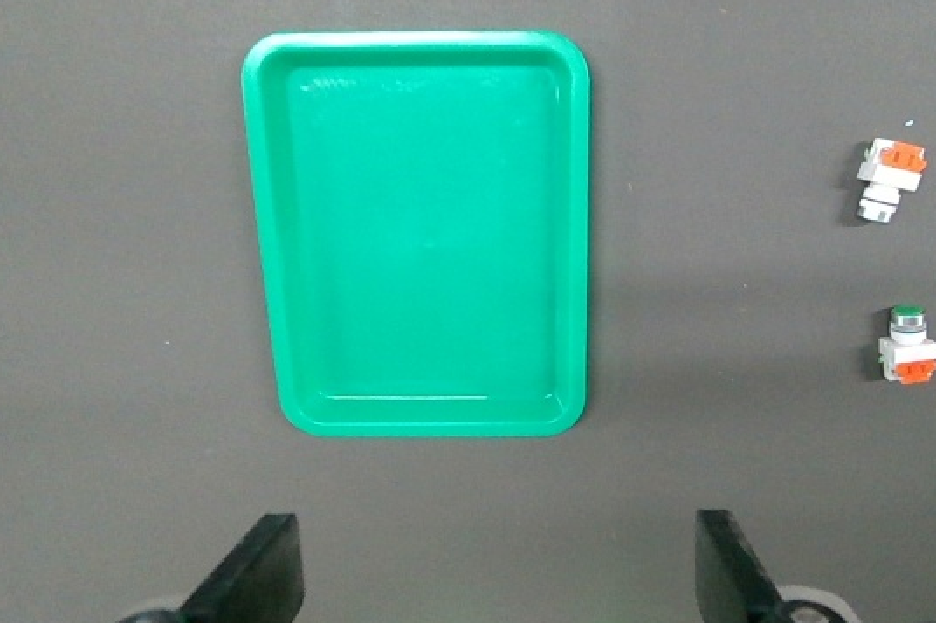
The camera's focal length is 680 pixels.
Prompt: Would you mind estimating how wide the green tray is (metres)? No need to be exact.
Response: Approx. 0.26 metres.

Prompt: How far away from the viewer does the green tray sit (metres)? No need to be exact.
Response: Approx. 0.55 metres.

